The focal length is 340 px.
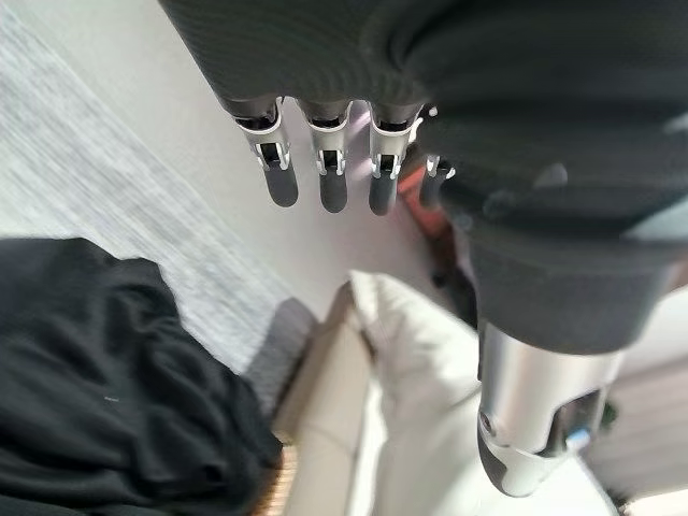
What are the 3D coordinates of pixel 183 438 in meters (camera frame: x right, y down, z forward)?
(-0.124, 0.119, 0.248)

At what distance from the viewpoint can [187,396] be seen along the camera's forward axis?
25.9 centimetres

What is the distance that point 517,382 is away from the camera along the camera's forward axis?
75 millimetres

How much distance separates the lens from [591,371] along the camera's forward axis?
0.221ft

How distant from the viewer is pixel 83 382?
21.5 centimetres

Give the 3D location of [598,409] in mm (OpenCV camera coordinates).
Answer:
(56, 30, 76)

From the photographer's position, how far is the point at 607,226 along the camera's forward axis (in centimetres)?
5.1

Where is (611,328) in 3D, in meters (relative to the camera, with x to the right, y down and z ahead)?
(0.047, 0.009, 0.060)

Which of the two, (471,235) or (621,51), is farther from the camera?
(471,235)

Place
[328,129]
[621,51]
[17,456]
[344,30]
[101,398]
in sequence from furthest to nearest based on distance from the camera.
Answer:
[101,398] > [17,456] > [328,129] > [344,30] > [621,51]

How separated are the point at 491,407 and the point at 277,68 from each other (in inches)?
3.73

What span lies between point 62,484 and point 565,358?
0.872ft

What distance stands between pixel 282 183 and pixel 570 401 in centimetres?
14.8

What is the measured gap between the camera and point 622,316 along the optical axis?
0.058m

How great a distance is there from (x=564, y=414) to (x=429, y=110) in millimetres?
119

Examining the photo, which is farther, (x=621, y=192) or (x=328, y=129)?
(x=328, y=129)

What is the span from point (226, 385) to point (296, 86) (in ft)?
0.876

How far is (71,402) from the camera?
20.4 cm

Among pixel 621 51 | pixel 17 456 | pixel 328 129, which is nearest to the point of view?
pixel 621 51

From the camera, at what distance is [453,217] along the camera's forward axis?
68 millimetres

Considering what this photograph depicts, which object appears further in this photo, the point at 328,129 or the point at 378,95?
the point at 328,129

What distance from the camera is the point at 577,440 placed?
79 millimetres

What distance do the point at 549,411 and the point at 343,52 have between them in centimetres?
8.7
